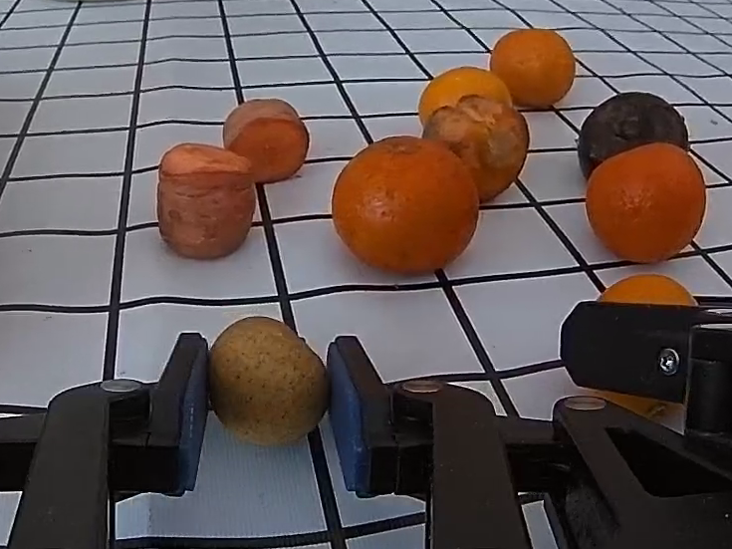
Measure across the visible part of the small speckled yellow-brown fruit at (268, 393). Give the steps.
Actual size: about 2.5 cm
Edge pixels: (268, 317), (268, 446)
Apparent size = 446 - 317 = 129 px
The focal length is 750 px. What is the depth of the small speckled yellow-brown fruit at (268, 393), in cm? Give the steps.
Distance = focal length * actual size / apparent size = 750 * 2.5 / 129 = 14.5 cm
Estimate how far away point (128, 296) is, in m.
0.204
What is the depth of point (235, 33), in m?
0.421
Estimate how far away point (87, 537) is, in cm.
6.6
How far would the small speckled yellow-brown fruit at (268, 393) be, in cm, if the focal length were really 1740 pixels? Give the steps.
Distance = focal length * actual size / apparent size = 1740 * 2.5 / 129 = 33.7 cm
